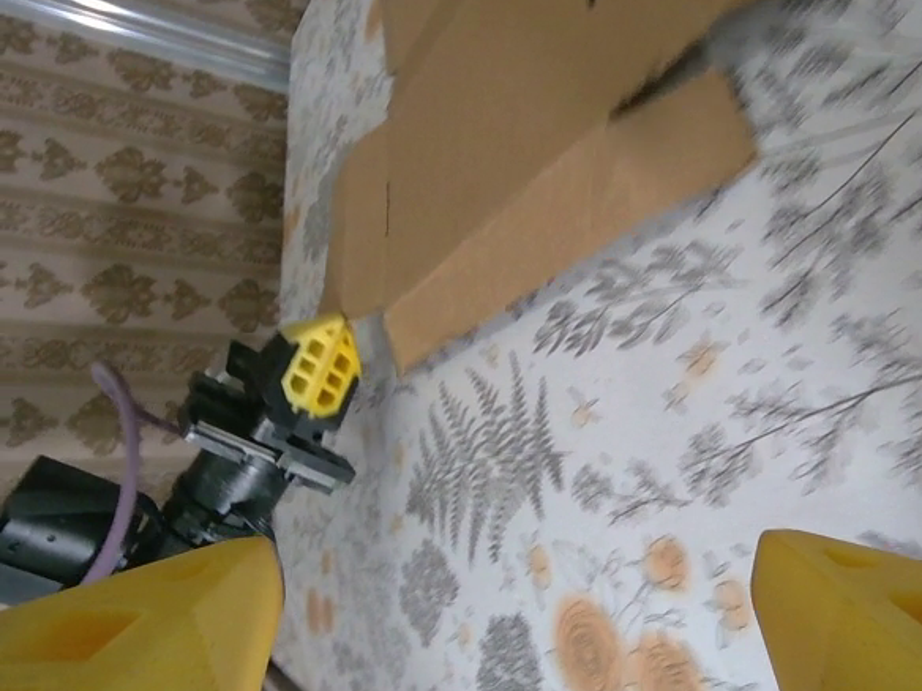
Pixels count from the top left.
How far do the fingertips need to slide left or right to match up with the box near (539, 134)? 0.5 inches to the right
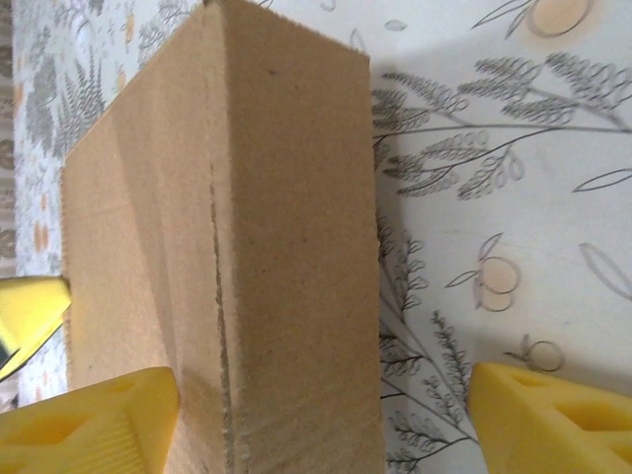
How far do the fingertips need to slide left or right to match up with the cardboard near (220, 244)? 0.8 inches to the left
